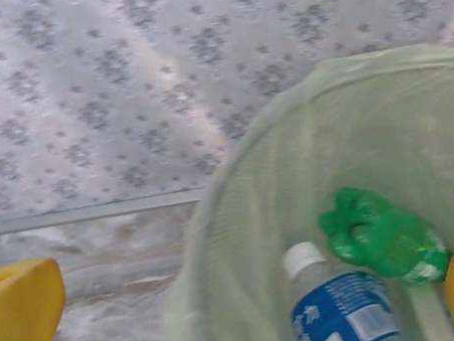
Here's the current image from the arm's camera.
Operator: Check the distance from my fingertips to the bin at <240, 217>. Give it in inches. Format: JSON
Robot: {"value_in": 5.4}
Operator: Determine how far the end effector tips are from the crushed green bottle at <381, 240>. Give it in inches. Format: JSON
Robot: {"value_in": 9.5}
